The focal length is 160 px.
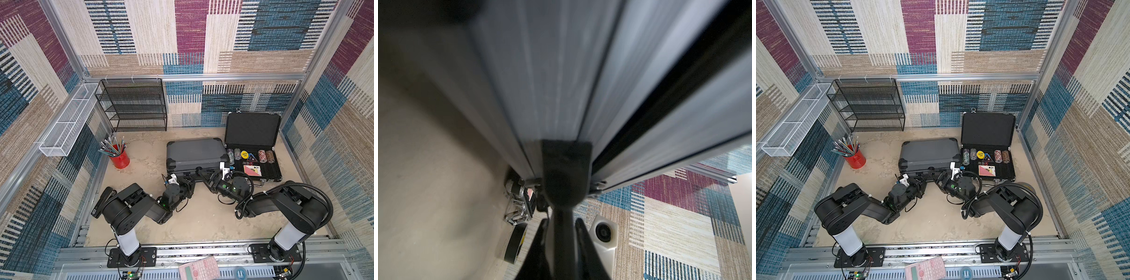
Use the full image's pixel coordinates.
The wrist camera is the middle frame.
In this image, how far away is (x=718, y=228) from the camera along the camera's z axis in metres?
0.678

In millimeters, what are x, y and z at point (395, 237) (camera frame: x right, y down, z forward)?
(-105, 57, 97)

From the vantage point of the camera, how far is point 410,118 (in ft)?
0.276

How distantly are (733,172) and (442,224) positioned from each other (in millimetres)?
1080

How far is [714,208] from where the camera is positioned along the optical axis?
0.714 meters

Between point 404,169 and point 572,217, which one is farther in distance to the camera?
point 404,169

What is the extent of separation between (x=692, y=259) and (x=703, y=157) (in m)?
0.832

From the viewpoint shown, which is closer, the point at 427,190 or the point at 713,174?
the point at 427,190

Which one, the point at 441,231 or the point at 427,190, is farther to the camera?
the point at 441,231

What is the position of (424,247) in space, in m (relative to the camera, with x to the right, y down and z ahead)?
(-0.111, 0.079, 0.124)

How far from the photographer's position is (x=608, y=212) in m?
0.694

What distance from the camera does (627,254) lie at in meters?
0.631

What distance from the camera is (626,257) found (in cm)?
62.8

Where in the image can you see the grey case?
(539, 85)

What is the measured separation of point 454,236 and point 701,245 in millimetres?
875

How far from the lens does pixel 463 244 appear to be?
18.7 cm

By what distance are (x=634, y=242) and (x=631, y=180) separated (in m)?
0.714

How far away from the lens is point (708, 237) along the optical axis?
26.01 inches
